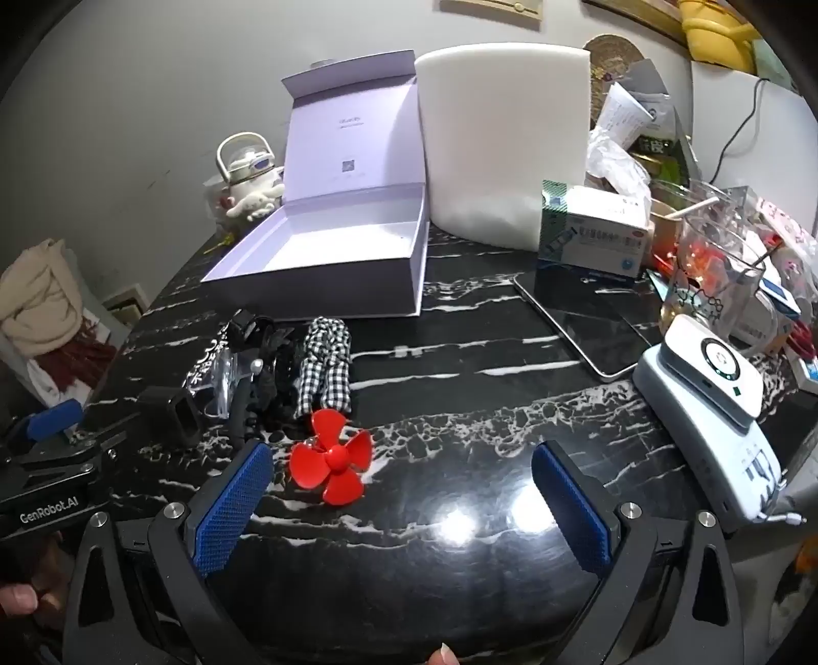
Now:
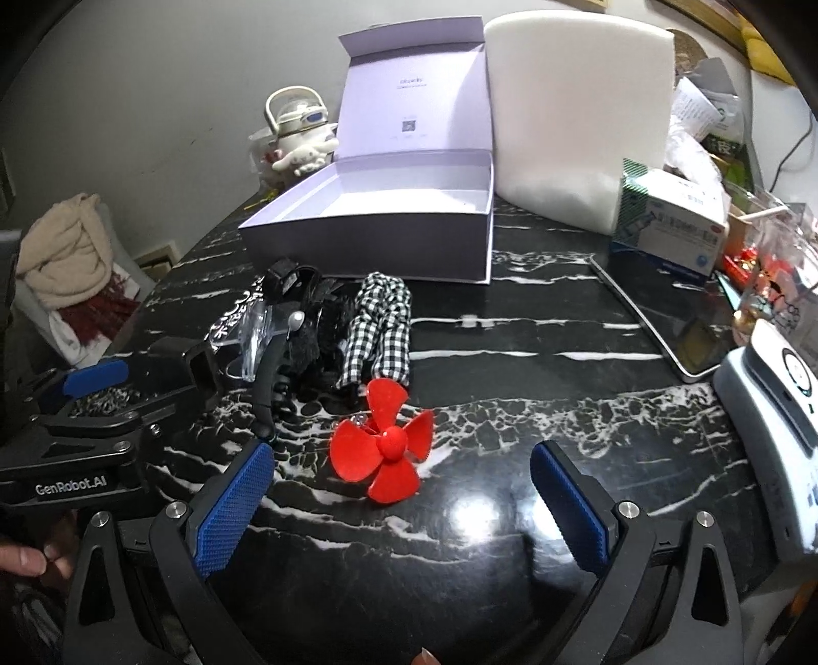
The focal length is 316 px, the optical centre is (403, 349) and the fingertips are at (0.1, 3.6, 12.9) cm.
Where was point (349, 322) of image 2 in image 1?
[300, 363]
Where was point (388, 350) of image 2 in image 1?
[331, 385]
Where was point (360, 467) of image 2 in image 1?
[314, 479]
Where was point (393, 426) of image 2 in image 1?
[336, 444]
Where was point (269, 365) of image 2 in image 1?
[239, 404]
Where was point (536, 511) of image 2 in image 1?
[461, 503]
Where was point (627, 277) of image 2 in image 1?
[551, 291]
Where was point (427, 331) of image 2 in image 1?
[365, 364]
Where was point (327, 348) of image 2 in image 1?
[284, 387]
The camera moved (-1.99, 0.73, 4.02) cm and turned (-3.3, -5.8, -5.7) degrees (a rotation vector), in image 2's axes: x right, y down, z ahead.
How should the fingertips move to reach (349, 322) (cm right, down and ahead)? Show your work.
In image 1: (300, 363)
Lens distortion: too large to triangulate
Depth by eye ~ 18.7 cm
Right of the camera = (x - centre x) * depth / focal length = (349 - 403) * 18.7 / 316 = -3.2 cm
Down from the camera = (y - centre y) * depth / focal length = (322 - 349) * 18.7 / 316 = -1.6 cm
Offset = (right, down, depth) - fingertips = (-3.2, -1.6, 18.7) - (0.1, 3.6, 12.9) = (-3.3, -5.2, 5.8) cm
Would closing now pinch that exact spot? no
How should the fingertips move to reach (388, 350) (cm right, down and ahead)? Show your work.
In image 1: (331, 385)
Lens distortion: small
Without the rotation = (331, 385) rotated by (3.3, 5.8, 5.7) degrees = (362, 361)
Disparity in x = 362 - 388 = -26 px
Pixels from centre = 362 - 403 = -41 px
Depth = (focal length * move right - pixels from centre * move ahead) / disparity = (316 * (-1.99) - (-41) * 4.02) / (-26) = (-628.84 - (-164.82)) / (-26) = -464.02 / (-26) = 17.8 cm
Right of the camera = (x - centre x) * depth / focal length = (388 - 403) * 17.8 / 316 = -0.8 cm
Down from the camera = (y - centre y) * depth / focal length = (350 - 349) * 17.8 / 316 = 0.1 cm
Offset = (right, down, depth) - fingertips = (-0.8, 0.1, 17.8) - (0.1, 3.6, 12.9) = (-0.9, -3.5, 4.9) cm
Would closing now pinch that exact spot? no
